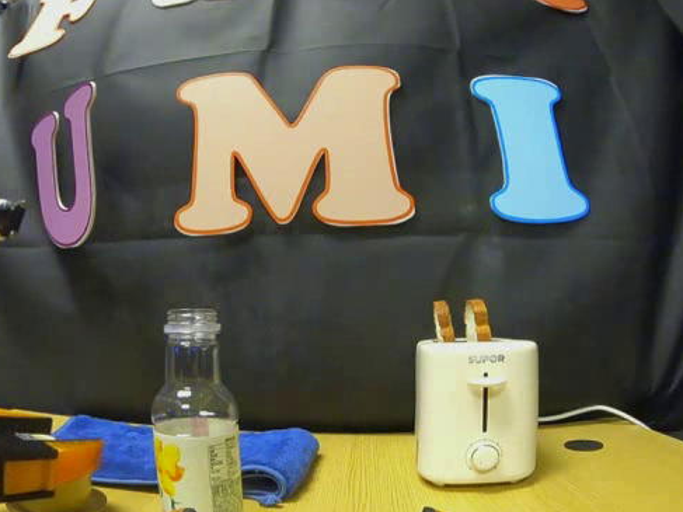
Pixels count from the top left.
**Question:** I'm trying to tell which is farther from the camera, pixel (338, 470) or pixel (620, 284).
**Answer:** pixel (620, 284)

**Question:** So how far away from us is pixel (306, 111) in this picture? Roughly is fine. Don't use digits.
**Answer:** twenty-eight inches

**Question:** Now find how far pixel (620, 284) is from pixel (457, 125). Roughly is fine. Don't use digits.
**Answer:** fifteen inches

**Question:** ok so pixel (184, 359) and pixel (38, 365), which one is further away from the camera in this shot
**Answer:** pixel (38, 365)

**Question:** What is the Euclidean distance between pixel (397, 112) and pixel (338, 470)? Roughly is fine. Don't use digits.
**Answer:** twenty-four inches

**Question:** Give the depth of pixel (457, 125) relative to the camera. Roughly is fine. Don't use digits.
**Answer:** twenty-eight inches

**Question:** Tell me the distance between pixel (306, 111) and pixel (38, 365). Roughly is fine. Don't use digits.
**Answer:** twenty-seven inches

